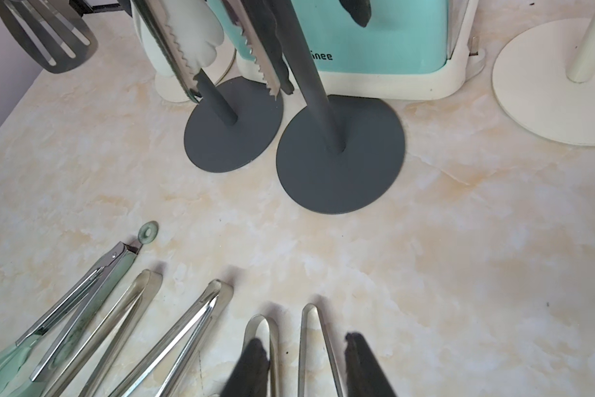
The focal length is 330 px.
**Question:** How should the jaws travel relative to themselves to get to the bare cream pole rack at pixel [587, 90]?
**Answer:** right by 251 mm / up by 15 mm / forward by 231 mm

